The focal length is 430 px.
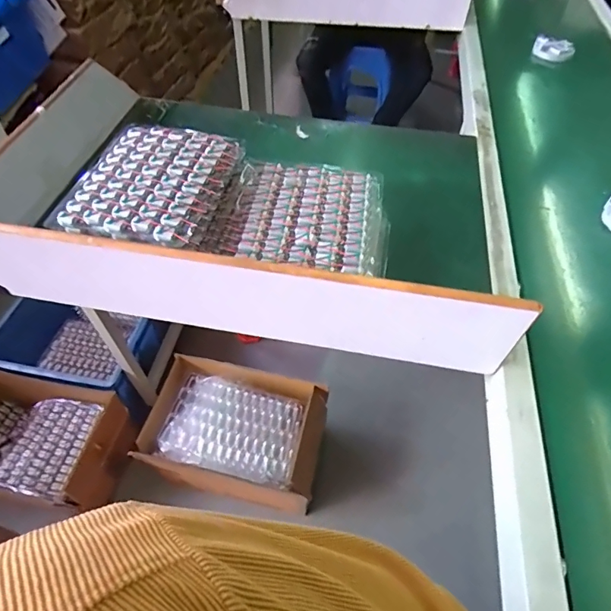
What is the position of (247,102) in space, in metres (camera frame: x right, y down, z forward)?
(-0.236, -0.811, 1.740)

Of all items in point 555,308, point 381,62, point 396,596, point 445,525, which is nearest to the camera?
point 396,596

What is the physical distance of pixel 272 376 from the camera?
1.13m

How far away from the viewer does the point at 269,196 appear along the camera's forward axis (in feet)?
2.11

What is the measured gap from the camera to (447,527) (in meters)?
1.23

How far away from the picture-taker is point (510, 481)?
0.50 meters

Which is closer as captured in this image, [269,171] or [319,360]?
[269,171]

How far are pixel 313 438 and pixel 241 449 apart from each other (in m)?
0.20

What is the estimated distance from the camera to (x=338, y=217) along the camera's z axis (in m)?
0.62

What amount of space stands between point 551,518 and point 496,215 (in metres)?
0.51

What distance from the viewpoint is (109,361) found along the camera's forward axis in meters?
1.21

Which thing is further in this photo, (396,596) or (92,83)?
(92,83)

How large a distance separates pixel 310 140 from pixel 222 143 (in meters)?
0.34

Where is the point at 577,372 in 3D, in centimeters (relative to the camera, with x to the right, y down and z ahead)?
(80.9, 20.0, 129.6)

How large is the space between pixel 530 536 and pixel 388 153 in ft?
2.47

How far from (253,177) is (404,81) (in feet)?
5.38

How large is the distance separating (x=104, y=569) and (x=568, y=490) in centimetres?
144.3

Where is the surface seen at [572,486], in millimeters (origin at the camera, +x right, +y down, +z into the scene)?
(760, 515, 1229)

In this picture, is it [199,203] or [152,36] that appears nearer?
[199,203]

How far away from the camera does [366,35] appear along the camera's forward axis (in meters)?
1.89

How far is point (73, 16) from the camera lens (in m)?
1.59

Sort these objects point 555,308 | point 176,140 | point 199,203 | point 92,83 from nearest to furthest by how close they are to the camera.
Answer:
point 199,203 → point 176,140 → point 92,83 → point 555,308

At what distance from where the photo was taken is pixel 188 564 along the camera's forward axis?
12.9 cm
